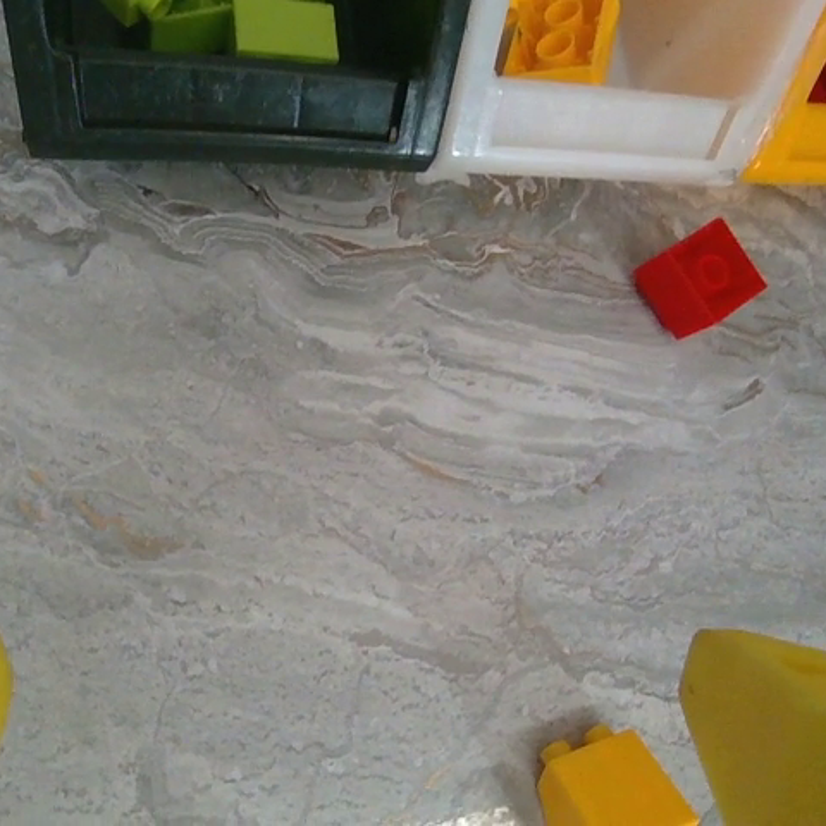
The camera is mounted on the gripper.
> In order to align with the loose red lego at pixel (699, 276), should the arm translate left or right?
right
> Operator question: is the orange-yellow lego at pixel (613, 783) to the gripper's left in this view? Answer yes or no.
no
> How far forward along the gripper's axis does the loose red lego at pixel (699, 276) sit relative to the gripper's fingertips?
about 17 centimeters
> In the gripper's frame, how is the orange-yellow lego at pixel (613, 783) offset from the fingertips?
8 centimeters right; 11 centimeters down; 6 centimeters forward
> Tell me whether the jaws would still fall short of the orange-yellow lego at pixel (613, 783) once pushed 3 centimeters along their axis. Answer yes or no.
yes
